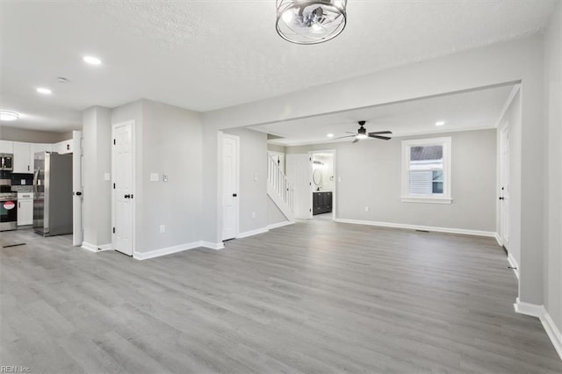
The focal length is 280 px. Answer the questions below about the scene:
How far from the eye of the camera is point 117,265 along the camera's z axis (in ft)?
13.2

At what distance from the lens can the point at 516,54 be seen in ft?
8.27

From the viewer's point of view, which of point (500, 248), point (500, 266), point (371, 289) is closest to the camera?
point (371, 289)

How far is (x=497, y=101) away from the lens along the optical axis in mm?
4246

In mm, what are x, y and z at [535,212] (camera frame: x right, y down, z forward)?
(2272, 224, 2459)

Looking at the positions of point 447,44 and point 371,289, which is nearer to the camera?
point 447,44

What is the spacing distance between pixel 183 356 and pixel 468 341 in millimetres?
2154

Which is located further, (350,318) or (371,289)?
(371,289)

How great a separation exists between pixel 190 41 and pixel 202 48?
16 cm

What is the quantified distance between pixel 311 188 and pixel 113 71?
6.81 m

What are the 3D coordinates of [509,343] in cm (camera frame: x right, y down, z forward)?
(175, 120, 210)

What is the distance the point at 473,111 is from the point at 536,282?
11.1ft

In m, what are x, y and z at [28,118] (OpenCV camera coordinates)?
(-5.36, -1.45, 5.85)

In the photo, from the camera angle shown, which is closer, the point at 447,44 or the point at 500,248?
the point at 447,44

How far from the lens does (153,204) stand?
14.8 feet

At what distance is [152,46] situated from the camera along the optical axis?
2.68 metres

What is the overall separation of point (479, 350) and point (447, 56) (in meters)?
2.68

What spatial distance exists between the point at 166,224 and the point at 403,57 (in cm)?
421

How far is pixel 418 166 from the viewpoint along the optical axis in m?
7.23

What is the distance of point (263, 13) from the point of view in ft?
7.06

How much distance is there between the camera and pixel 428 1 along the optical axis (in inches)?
79.0

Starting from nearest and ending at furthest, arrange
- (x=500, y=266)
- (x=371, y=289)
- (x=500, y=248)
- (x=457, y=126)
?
(x=371, y=289)
(x=500, y=266)
(x=500, y=248)
(x=457, y=126)

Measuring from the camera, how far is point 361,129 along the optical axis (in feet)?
18.7
